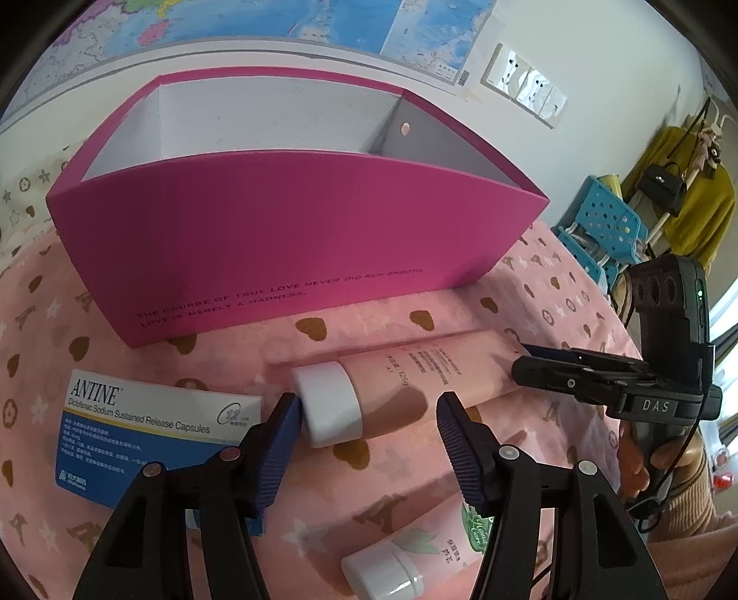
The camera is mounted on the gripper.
Distance of the magenta box @ (286,259) from the lens? Reply in plain English. Answer: Its depth is about 0.127 meters.
Distance of the spot at (231,328) from the lens? Reply in plain English. Answer: Its depth is about 0.152 meters.
Distance of the pink tube @ (406,388) from the lens? Reply in plain English. Answer: Its depth is about 0.130 meters.
Distance of the spot at (349,264) from the lens? Reply in plain English. Answer: Its depth is about 0.151 meters.
Distance of the spot at (413,374) from the lens? Reply in plain English. Answer: Its depth is about 0.135 meters.
Distance of the spot at (367,511) from the lens? Reply in plain English. Answer: Its depth is about 0.118 meters.
Find which of the spot at (470,183) and the spot at (280,353) lies farther from the camera. Reply in plain English. Answer: The more distant is the spot at (280,353).
